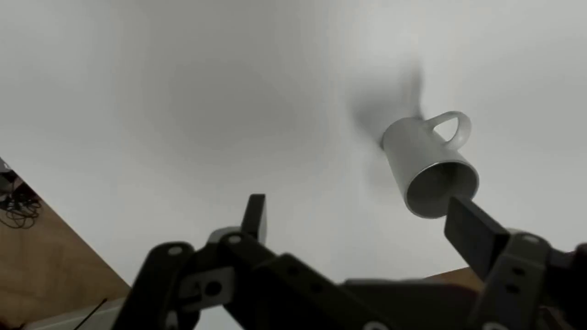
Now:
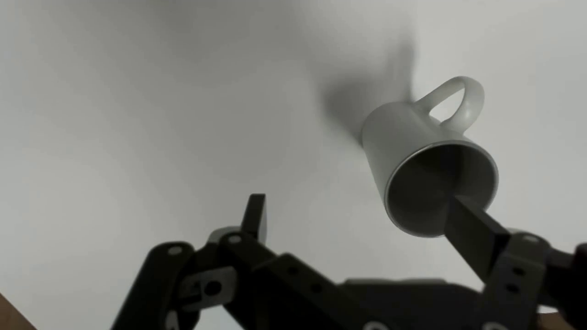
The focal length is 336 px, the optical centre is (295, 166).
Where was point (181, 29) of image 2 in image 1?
[252, 73]
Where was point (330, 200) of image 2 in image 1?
[357, 187]
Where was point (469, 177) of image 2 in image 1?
[460, 177]
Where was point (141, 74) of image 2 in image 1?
[220, 104]
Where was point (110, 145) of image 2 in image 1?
[194, 154]
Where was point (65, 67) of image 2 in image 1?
[165, 102]
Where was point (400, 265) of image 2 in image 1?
[409, 232]
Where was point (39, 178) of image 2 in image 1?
[139, 179]
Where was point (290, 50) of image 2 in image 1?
[331, 84]
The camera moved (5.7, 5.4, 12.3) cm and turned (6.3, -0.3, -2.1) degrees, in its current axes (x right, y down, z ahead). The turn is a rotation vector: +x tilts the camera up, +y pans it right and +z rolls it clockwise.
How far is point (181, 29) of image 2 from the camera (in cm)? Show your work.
Match in image 1: (252, 73)
Lens distortion: small
With the camera's turn undone = (252, 73) rotated by (-6.3, 0.3, 2.1) degrees = (257, 110)
Disparity in y = 110 - 29 = 81 px
Pixels from centre = 110 - 166 = -56 px
Depth = (focal length × move down - pixels from centre × move ahead) / disparity = (336 × 5.4 - (-56) × 12.3) / 81 = (1814.4 - (-688.8)) / 81 = 2503.2 / 81 = 30.9 cm
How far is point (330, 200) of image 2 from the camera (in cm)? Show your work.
Match in image 1: (357, 187)
Lens distortion: small
With the camera's turn undone = (357, 187) rotated by (-6.3, 0.3, 2.1) degrees = (358, 227)
Disparity in x = 358 - 330 = 28 px
Pixels from centre = 358 - 295 = 63 px
Depth = (focal length × move right - pixels from centre × move ahead) / disparity = (336 × 5.7 - 63 × 12.3) / 28 = (1915.2 - 774.9) / 28 = 1140.3 / 28 = 40.7 cm
